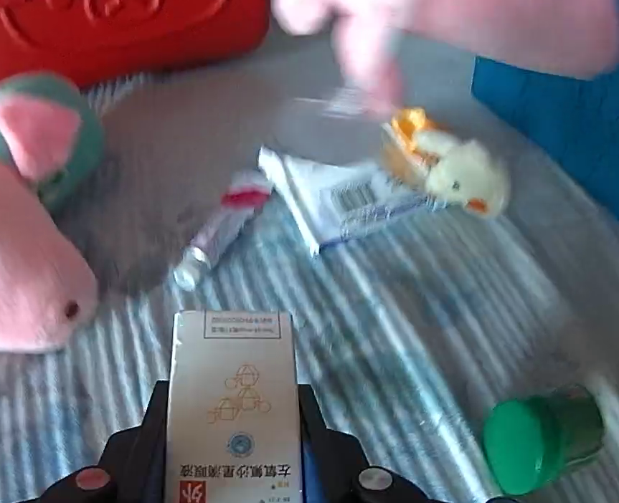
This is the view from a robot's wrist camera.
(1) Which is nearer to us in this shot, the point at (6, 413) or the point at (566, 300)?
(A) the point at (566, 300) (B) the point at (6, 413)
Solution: B
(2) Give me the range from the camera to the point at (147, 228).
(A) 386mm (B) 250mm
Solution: B
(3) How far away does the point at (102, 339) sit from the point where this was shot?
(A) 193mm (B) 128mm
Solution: A
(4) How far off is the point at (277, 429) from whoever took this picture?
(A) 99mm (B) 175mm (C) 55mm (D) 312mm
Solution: A
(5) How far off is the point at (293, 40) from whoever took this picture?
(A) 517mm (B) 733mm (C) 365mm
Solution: A
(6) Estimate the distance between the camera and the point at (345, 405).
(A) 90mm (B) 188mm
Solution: B
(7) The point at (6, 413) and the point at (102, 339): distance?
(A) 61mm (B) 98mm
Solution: A
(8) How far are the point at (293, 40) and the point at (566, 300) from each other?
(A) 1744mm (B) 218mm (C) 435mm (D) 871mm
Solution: C
